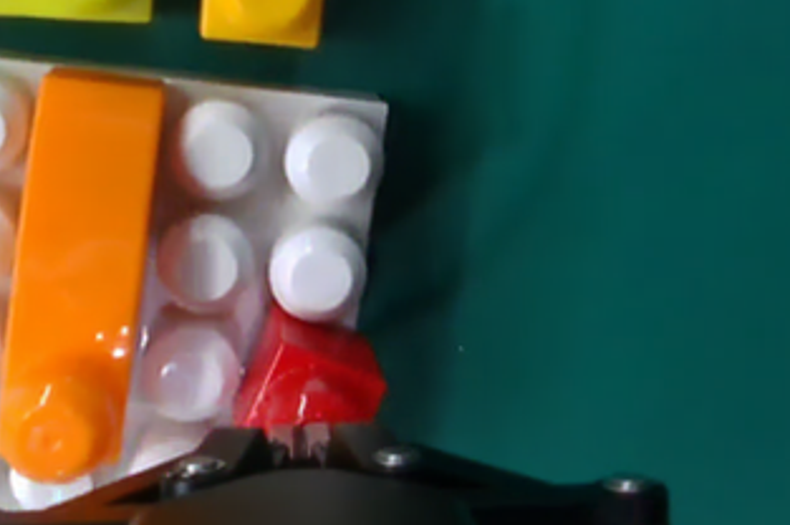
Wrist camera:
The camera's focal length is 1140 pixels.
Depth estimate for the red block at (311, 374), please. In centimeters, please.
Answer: 29.9
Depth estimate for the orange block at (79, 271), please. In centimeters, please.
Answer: 29.0
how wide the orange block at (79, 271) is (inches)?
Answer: 1.3
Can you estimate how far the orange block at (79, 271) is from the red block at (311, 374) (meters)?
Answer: 0.066
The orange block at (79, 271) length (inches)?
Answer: 4.0
